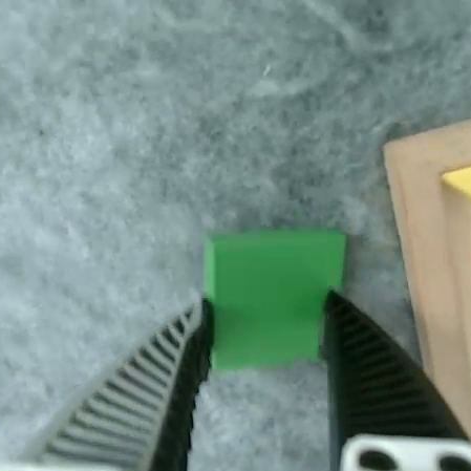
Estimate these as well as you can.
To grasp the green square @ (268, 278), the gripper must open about 28 millimeters.
